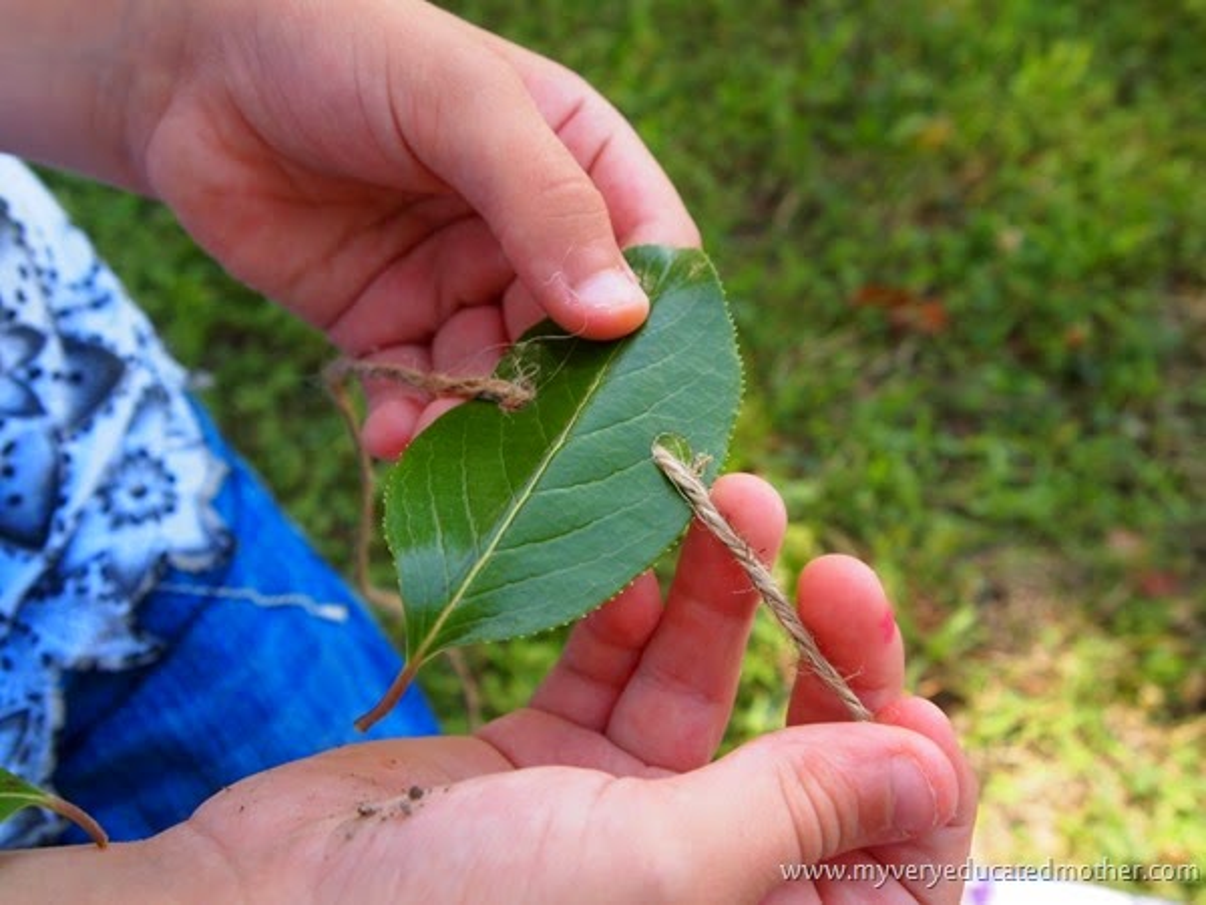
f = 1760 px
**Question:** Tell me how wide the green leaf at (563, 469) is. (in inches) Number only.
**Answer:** 1.5

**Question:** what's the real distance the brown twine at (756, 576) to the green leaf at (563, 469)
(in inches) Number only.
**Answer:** 1.3

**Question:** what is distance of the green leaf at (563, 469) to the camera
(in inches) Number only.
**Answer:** 10.8

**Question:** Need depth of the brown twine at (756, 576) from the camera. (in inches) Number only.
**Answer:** 10.4

